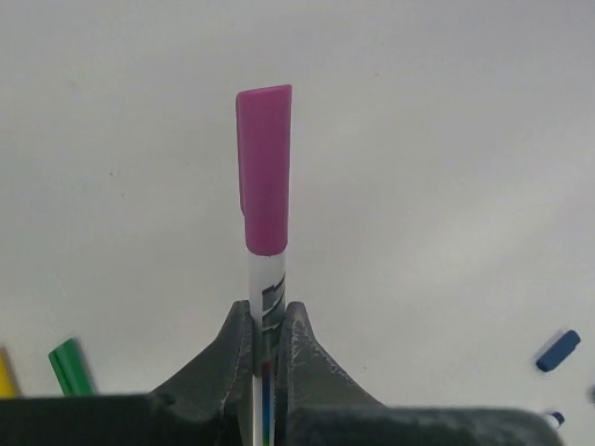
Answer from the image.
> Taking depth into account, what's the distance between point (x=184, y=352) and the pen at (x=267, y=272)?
18.1 cm
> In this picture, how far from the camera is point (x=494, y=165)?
38.9 cm
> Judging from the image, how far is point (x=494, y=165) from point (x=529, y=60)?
13.2 cm
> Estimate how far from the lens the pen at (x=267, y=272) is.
11.9 cm
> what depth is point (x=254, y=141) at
10.2 cm
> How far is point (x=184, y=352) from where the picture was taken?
27.6 cm
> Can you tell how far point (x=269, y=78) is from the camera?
35.3 cm
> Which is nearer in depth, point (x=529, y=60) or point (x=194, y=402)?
point (x=194, y=402)
